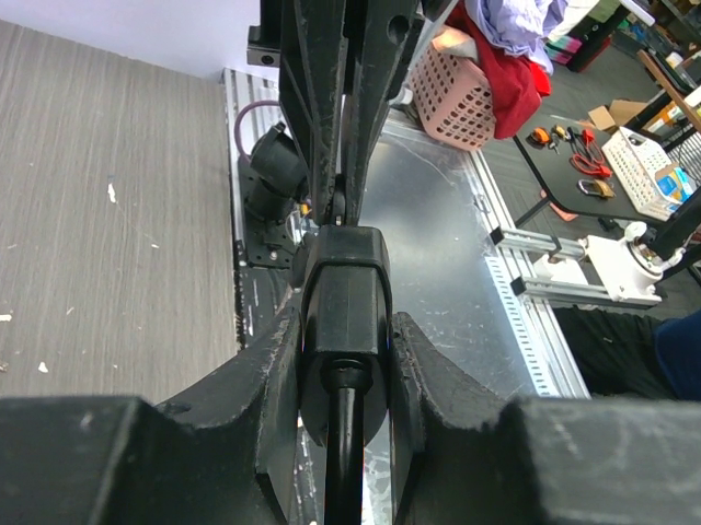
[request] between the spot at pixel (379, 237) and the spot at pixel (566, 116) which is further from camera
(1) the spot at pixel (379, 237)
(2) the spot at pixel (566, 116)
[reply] (2)
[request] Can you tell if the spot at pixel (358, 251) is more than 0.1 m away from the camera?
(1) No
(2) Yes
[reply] (2)
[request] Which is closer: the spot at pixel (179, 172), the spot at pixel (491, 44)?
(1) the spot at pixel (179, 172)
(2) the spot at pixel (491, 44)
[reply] (1)
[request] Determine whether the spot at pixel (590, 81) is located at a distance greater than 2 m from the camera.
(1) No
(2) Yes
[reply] (2)
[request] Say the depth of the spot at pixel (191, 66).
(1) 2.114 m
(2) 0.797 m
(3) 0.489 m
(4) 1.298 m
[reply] (2)
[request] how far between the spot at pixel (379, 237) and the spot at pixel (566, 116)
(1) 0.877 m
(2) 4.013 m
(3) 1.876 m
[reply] (2)
